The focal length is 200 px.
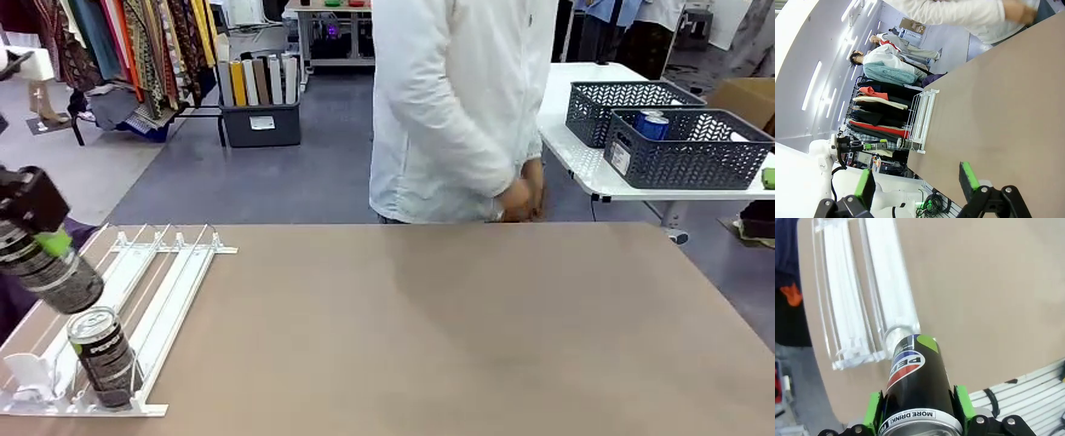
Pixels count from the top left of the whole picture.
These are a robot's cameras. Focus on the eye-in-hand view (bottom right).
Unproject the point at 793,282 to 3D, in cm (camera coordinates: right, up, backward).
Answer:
(-66.6, 24.9, -89.3)

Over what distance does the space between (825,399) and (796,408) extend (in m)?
0.319

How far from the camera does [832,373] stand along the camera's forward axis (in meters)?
0.445

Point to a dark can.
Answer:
(916, 377)

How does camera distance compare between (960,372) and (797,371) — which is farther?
(797,371)

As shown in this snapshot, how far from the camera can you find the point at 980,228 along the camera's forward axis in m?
0.461

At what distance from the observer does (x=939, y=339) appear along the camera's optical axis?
454mm

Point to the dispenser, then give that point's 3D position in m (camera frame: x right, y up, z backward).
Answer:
(850, 299), at (-0.162, 0.065, -0.445)

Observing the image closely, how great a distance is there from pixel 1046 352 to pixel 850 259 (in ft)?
1.820

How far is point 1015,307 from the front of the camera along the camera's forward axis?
0.459 metres

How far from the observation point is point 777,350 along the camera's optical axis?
1357 mm

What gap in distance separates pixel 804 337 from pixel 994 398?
953 millimetres

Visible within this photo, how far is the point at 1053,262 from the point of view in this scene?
1.524ft

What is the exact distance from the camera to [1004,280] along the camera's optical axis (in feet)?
1.508

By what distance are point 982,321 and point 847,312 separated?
1.042 feet

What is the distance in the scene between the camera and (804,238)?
17.78 inches

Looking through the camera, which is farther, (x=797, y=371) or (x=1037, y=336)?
(x=797, y=371)

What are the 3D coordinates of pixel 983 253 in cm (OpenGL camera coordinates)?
(15.8, 18.5, -46.0)
